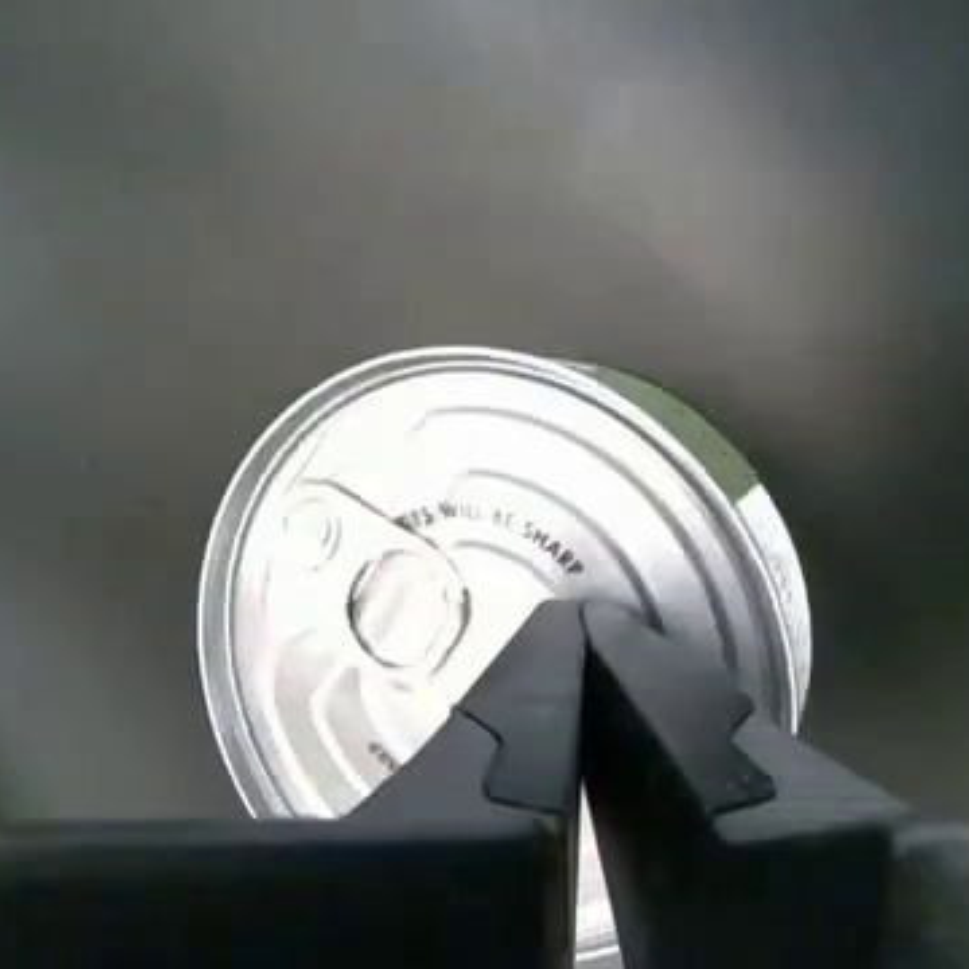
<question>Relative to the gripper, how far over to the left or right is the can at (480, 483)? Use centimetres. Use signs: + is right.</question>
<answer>-1.4</answer>
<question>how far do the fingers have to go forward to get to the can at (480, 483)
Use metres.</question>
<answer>0.011</answer>
